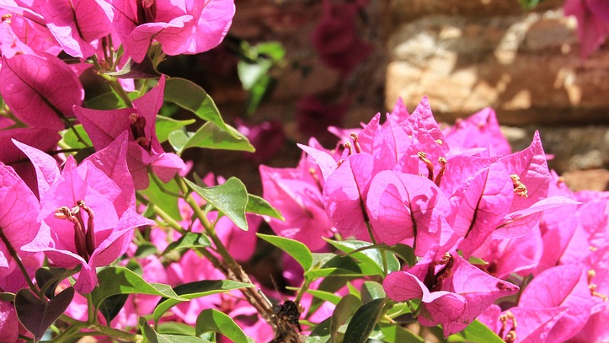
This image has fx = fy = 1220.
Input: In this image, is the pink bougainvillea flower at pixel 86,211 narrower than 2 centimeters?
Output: no
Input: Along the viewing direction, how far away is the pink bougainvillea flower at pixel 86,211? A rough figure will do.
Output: It's roughly 15 inches from the lens.
